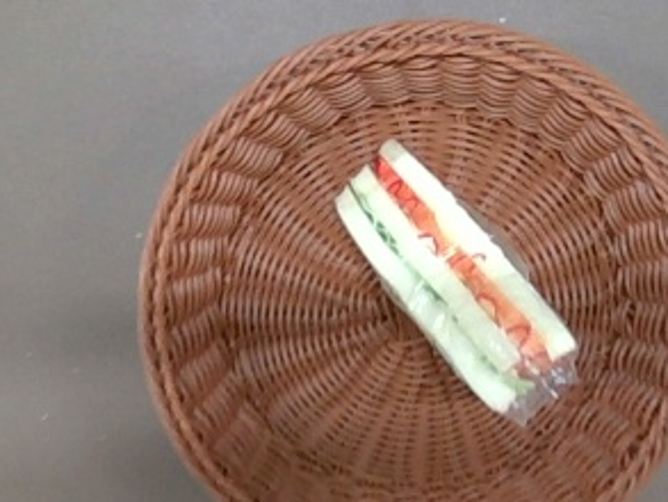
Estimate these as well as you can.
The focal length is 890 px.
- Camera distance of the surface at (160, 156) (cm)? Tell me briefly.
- The distance between the lens and the surface at (160, 156) is 49.9 cm.
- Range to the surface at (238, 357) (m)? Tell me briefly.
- In camera coordinates, the surface at (238, 357) has a depth of 0.502 m.
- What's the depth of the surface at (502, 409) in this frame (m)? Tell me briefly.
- Measured from the camera, the surface at (502, 409) is 0.374 m away.
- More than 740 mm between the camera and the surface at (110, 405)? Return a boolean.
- false
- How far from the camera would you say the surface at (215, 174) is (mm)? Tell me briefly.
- Measured from the camera, the surface at (215, 174) is 451 mm away.
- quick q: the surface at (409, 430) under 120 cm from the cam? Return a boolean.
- true
